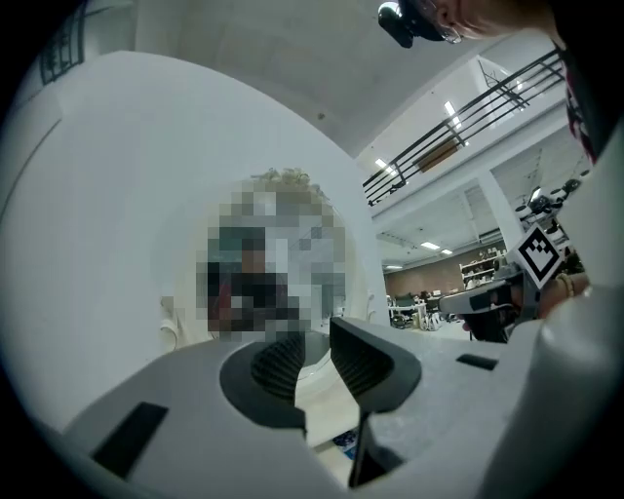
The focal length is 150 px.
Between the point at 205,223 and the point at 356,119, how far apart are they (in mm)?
4567

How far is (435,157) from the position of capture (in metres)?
1.956

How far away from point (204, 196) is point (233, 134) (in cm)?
30.8

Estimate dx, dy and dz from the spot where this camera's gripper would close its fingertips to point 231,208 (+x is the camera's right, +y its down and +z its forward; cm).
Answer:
(-22.3, -15.5, 23.7)

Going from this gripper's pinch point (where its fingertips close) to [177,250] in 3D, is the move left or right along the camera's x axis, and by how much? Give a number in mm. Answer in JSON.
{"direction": "left", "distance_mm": 311}

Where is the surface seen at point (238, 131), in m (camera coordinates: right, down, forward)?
(-0.292, -0.446, 0.441)

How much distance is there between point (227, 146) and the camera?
1.295ft

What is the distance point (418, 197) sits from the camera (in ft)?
6.792

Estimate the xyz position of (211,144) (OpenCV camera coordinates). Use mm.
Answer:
(-338, -336, 365)

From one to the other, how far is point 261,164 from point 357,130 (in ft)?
14.262

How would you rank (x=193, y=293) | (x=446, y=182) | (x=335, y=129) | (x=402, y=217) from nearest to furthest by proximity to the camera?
1. (x=193, y=293)
2. (x=446, y=182)
3. (x=402, y=217)
4. (x=335, y=129)

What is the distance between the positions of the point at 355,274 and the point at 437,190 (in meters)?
2.373

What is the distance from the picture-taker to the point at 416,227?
3.152m

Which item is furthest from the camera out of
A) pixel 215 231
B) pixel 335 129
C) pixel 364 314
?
pixel 335 129

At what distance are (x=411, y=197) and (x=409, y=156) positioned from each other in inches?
48.57

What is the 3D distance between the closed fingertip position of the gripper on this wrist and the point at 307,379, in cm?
37.0

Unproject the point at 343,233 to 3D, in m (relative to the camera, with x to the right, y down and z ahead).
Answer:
(0.109, -0.050, 0.536)

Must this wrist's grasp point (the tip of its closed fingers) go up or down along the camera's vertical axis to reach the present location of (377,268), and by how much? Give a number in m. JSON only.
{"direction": "down", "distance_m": 0.047}

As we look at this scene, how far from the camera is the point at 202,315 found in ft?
0.831

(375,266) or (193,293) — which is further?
(375,266)

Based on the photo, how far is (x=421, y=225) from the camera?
3048 mm

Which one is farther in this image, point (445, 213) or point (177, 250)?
point (445, 213)

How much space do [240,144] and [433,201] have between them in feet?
8.662

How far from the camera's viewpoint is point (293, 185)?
18.73 inches

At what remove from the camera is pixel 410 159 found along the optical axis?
7.922 ft

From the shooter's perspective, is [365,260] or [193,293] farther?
[365,260]

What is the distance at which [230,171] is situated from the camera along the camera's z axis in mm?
377
